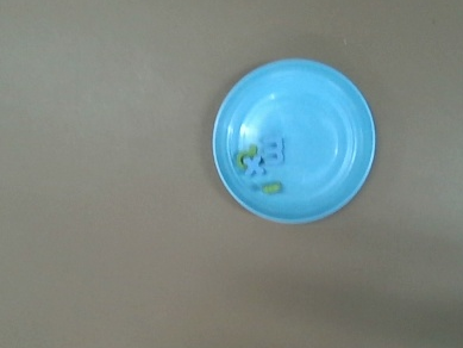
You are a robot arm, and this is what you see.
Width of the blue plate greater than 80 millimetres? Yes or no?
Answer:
yes
